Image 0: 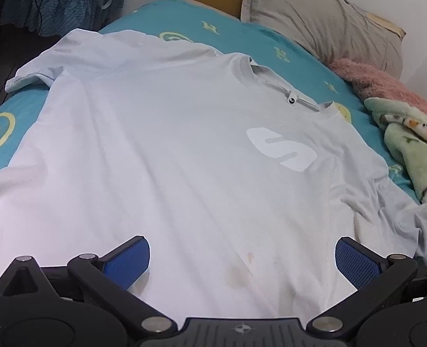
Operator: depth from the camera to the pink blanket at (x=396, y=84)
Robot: Approximately 70.9 cm.
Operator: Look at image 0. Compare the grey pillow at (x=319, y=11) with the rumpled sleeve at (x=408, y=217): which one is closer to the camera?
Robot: The rumpled sleeve.
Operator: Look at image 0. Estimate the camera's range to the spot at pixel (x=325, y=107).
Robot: Approximately 52.0 cm.
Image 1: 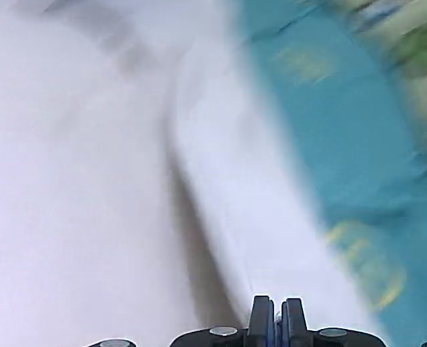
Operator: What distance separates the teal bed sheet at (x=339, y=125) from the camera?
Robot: Approximately 54.7 cm.
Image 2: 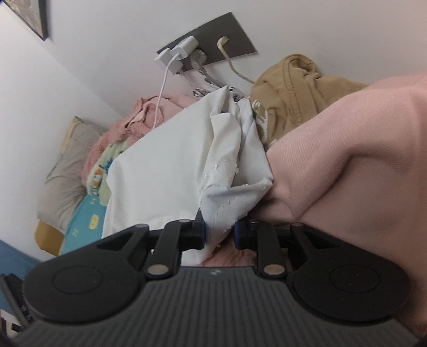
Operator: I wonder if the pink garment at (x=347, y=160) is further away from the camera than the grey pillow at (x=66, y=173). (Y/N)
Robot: N.
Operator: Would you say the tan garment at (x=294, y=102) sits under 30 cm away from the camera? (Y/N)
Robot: Y.
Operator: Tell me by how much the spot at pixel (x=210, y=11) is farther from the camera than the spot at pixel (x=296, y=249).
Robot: Approximately 18.6 cm.
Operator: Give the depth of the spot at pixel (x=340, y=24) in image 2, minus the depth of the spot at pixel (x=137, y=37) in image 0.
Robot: -24.6 cm.
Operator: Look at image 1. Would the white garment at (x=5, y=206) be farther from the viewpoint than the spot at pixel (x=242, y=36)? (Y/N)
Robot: N.
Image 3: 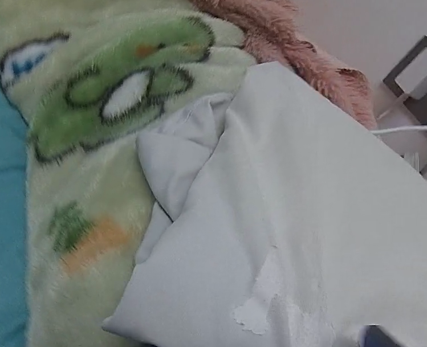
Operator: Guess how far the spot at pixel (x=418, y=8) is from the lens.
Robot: Approximately 47.3 cm.
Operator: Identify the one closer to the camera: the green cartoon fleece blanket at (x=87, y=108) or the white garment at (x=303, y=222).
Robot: The white garment.
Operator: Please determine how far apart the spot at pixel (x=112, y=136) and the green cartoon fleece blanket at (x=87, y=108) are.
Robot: Approximately 7.3 cm.
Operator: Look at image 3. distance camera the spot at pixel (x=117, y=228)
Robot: Approximately 21.4 cm.
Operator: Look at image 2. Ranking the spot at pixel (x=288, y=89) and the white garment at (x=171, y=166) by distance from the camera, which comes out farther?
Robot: The white garment at (x=171, y=166).
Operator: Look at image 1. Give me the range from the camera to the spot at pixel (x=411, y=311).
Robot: Approximately 37.9 cm.
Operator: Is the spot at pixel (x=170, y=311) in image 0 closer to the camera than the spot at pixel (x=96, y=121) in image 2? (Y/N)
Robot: Y.
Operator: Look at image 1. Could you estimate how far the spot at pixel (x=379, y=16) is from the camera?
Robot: Approximately 69.2 cm.
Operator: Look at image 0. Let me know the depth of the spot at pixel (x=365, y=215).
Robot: Approximately 32.4 cm.
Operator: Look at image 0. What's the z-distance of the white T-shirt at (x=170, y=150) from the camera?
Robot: Approximately 27.6 cm.
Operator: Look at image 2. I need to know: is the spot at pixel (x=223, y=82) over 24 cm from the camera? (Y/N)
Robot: Y.
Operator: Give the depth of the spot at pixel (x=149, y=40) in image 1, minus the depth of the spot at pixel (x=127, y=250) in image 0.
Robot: 35.9 cm.
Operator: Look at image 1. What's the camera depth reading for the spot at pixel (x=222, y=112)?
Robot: Approximately 42.7 cm.
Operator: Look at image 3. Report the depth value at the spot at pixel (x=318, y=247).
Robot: Approximately 16.6 cm.
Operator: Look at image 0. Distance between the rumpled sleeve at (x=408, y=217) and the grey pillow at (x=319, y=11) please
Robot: Approximately 72.4 cm.
